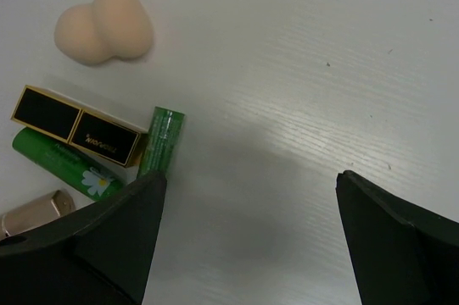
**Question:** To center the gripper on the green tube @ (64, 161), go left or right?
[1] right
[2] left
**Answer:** 2

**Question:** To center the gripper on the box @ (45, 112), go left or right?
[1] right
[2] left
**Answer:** 2

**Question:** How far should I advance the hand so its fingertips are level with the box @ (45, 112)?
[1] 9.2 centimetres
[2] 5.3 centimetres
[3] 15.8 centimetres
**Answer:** 2

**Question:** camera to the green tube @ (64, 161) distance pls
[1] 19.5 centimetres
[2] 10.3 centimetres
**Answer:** 1

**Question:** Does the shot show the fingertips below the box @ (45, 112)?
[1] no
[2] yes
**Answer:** 2

